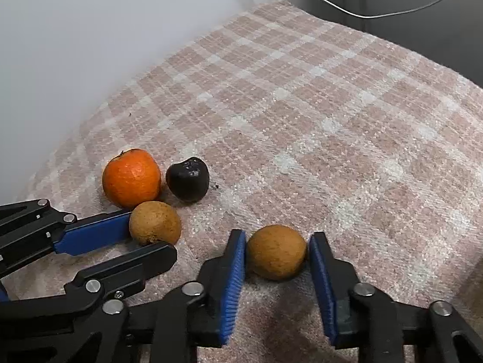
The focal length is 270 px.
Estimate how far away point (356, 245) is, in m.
0.12
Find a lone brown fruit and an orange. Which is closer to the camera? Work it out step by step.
Lone brown fruit: pixel (276, 251), depth ≈ 10.8 cm
Orange: pixel (130, 177), depth ≈ 13.4 cm
Comparison: 10.8 < 13.4
Answer: lone brown fruit
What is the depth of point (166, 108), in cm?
20.6
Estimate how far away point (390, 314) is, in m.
0.07
